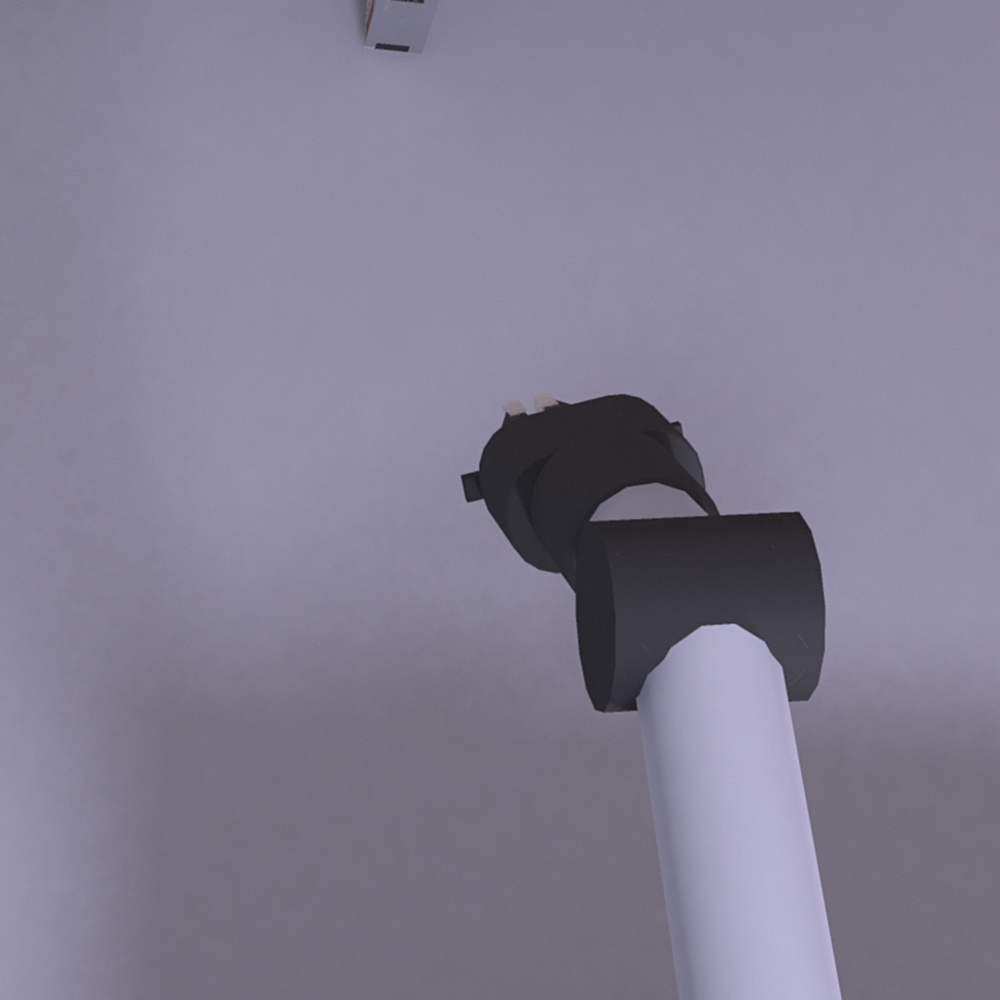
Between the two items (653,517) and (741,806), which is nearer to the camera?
(741,806)

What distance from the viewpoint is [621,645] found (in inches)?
37.75

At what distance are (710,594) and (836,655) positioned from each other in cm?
148.3

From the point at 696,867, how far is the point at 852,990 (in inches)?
58.56

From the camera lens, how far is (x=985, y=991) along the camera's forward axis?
237.5 centimetres

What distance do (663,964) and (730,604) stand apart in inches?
55.86

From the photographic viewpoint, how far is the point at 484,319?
245.1cm

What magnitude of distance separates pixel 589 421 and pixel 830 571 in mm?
1338

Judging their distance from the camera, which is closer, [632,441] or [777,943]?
[777,943]

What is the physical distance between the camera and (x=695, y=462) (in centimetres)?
112.3

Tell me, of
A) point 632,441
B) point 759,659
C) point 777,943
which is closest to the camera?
point 777,943

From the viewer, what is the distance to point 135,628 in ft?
7.660

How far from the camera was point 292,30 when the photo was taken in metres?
2.489

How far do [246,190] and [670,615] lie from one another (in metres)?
1.544

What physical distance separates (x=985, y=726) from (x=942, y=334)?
1.182 ft

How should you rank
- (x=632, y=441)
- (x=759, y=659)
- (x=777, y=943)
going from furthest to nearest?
(x=632, y=441) → (x=759, y=659) → (x=777, y=943)

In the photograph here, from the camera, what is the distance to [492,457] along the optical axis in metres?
1.143

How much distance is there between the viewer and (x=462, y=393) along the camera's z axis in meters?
2.431

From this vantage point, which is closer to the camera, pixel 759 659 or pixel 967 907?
pixel 759 659

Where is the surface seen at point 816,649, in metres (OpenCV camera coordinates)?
(0.111, 0.052, 0.972)

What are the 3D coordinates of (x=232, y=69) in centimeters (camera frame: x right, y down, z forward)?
(-23.9, -38.4, 247.0)

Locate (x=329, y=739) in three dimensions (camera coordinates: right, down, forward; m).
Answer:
(-0.144, 0.202, 2.338)

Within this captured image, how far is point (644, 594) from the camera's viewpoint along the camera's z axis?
960mm
